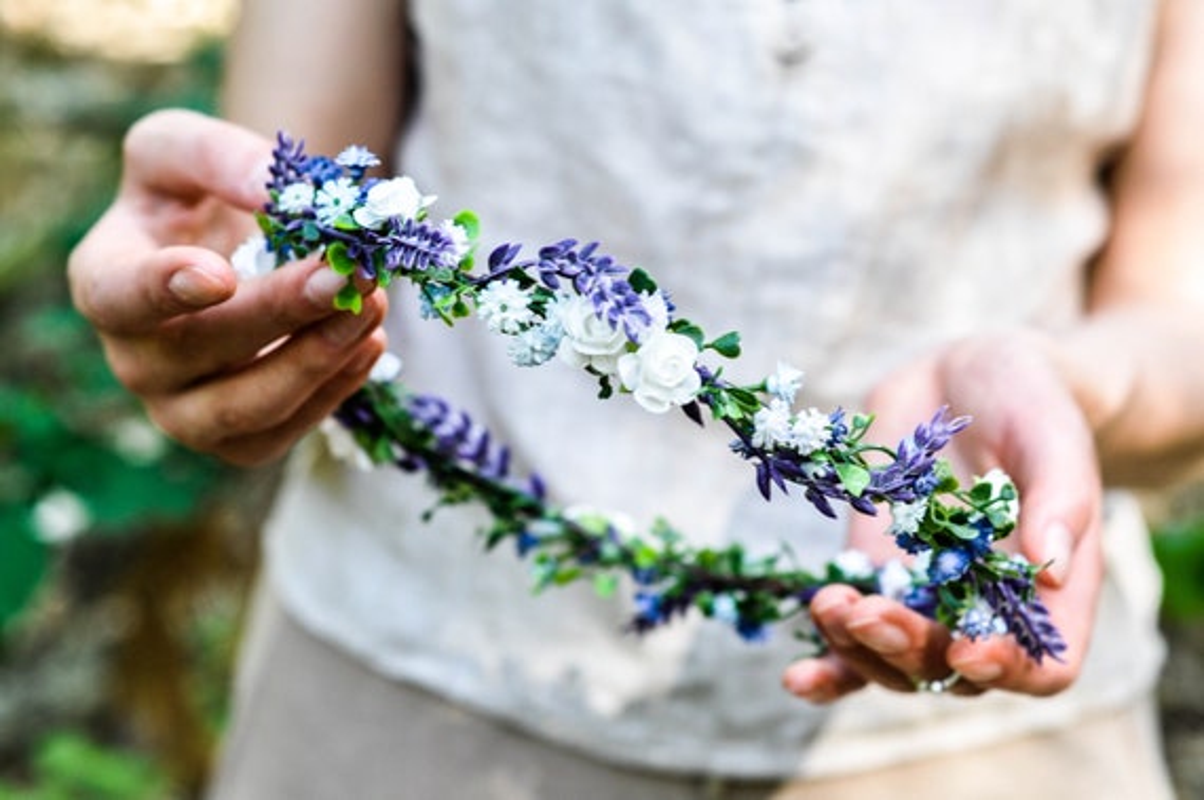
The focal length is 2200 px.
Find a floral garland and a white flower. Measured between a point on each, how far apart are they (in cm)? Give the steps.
Floral garland: pixel (657, 381), depth: about 53.3 cm
White flower: pixel (662, 372), depth: about 53.2 cm
Offset across the image: about 0.2 cm
Depth offset = 53.3 - 53.2 = 0.1 cm
Total distance = sqrt(offset across the image^2 + depth offset^2) = sqrt(0.2^2 + 0.1^2) = 0.2 cm
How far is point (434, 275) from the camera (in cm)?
55.2
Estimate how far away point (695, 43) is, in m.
0.774
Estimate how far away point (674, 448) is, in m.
0.792
